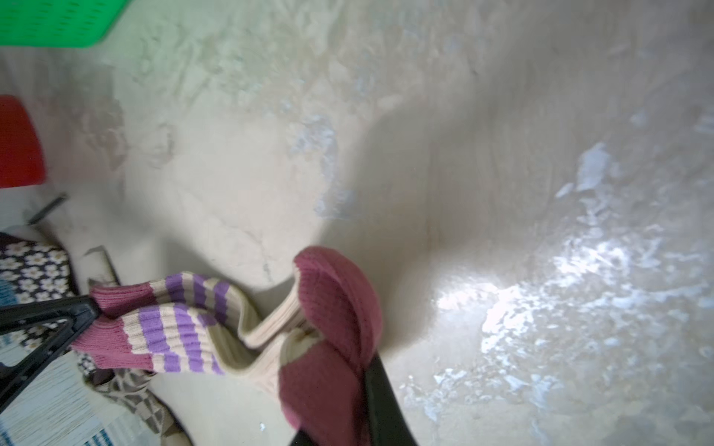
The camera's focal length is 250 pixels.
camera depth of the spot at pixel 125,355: 0.207 meters
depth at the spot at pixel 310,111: 0.142 meters
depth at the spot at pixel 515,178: 0.108 meters
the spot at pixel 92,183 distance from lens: 0.278 meters
